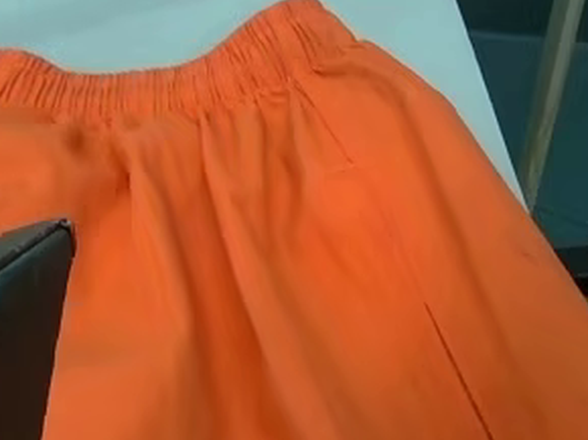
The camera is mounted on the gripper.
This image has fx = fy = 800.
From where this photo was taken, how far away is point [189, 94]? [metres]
0.28 metres
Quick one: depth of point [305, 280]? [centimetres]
21 centimetres
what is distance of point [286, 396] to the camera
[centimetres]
19 centimetres
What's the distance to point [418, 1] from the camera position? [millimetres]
328 millimetres
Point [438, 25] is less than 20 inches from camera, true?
Yes
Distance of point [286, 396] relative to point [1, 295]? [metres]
0.12 metres
